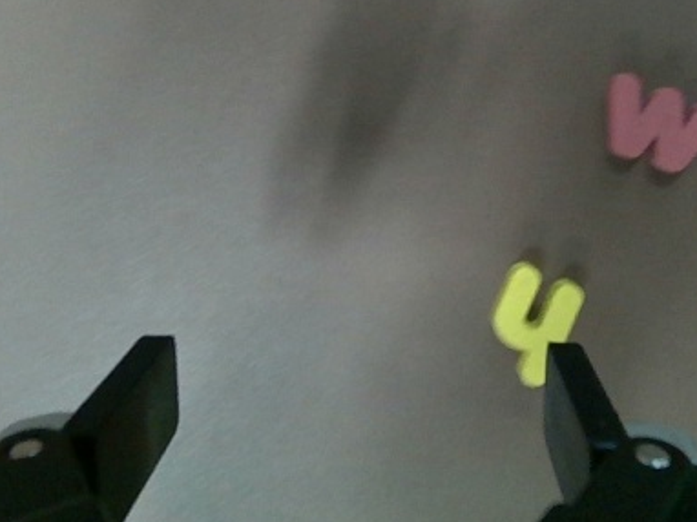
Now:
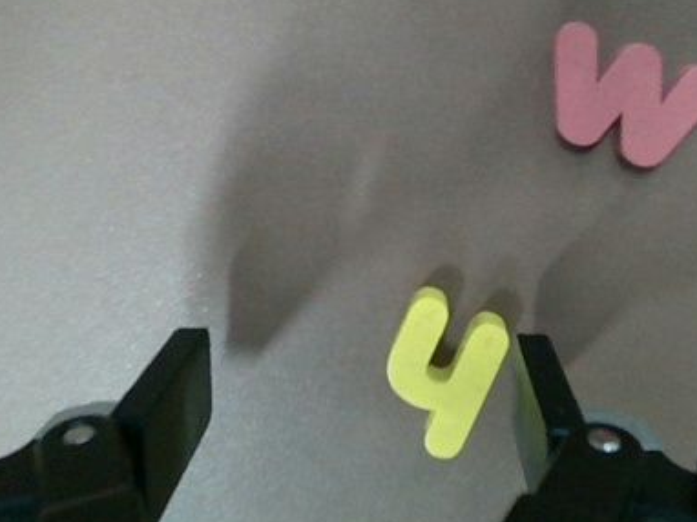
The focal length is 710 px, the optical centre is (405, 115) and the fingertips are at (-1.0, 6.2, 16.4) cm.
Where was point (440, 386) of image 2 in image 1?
[533, 331]
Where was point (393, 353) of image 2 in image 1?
[495, 309]
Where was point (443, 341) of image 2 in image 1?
[535, 300]
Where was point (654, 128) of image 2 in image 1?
[679, 146]
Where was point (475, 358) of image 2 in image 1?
[558, 311]
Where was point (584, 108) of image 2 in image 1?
[632, 133]
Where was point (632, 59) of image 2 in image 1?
[663, 98]
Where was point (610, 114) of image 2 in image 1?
[649, 136]
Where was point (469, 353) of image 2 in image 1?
[554, 307]
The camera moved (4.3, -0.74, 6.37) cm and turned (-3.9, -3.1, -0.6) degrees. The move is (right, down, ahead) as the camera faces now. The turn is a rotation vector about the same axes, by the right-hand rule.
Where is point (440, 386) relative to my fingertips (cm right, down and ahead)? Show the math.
Match in image 1: (533, 331)
Lens distortion: small
Without the rotation = (533, 331) rotated by (3.9, 3.1, 0.6) degrees = (568, 283)
Shift in x = 568 - 440 = 128 px
Pixels from centre = 568 - 405 = 163 px
Depth = (focal length × move right - pixels from centre × move ahead) / shift = (710 × 4.3 - 163 × 6.37) / 128 = (3053 - 1038.31) / 128 = 2014.69 / 128 = 15.7 cm
Right of the camera = (x - centre x) × depth / focal length = (440 - 405) × 15.7 / 710 = 0.8 cm
Down from the camera = (y - centre y) × depth / focal length = (386 - 115) × 15.7 / 710 = 6.0 cm
Offset = (right, down, depth) - fingertips = (0.8, 6.0, 15.7) - (-1.0, 6.2, 16.4) = (1.8, -0.2, -0.7) cm
Would closing now pinch that exact spot? yes
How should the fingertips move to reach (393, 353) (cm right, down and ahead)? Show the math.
Match in image 1: (495, 309)
Lens distortion: small
Without the rotation = (495, 309) rotated by (3.9, 3.1, 0.6) degrees = (531, 260)
Shift in x = 531 - 393 = 138 px
Pixels from centre = 531 - 405 = 126 px
Depth = (focal length × move right - pixels from centre × move ahead) / shift = (710 × 4.3 - 126 × 6.37) / 138 = (3053 - 802.62) / 138 = 2250.38 / 138 = 16.3 cm
Right of the camera = (x - centre x) × depth / focal length = (393 - 405) × 16.3 / 710 = -0.3 cm
Down from the camera = (y - centre y) × depth / focal length = (353 - 115) × 16.3 / 710 = 5.5 cm
Offset = (right, down, depth) - fingertips = (-0.3, 5.5, 16.3) - (-1.0, 6.2, 16.4) = (0.7, -0.7, -0.1) cm
Would closing now pinch that exact spot? yes
